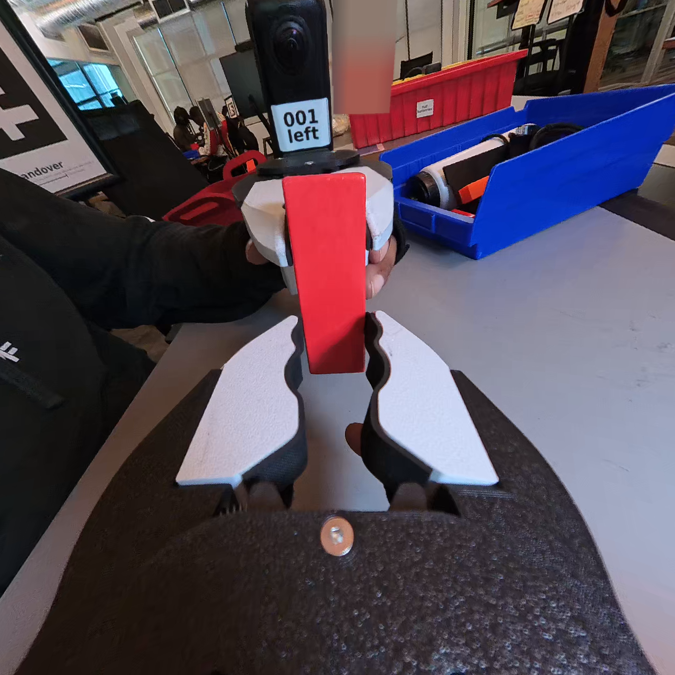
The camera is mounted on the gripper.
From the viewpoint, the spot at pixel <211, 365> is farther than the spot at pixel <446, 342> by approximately 5.4 centimetres.
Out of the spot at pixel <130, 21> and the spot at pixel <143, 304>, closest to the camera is the spot at pixel <143, 304>.
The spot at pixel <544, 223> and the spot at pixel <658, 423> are 26.4 centimetres apart.
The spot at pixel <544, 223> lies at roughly 34.1 centimetres from the camera.
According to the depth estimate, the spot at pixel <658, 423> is 16.5 centimetres from the camera.
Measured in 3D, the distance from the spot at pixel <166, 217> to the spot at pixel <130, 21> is 720.7 centimetres.
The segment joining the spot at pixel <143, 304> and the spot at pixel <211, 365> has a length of 14.6 centimetres.
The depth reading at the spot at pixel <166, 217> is 74.3 centimetres.
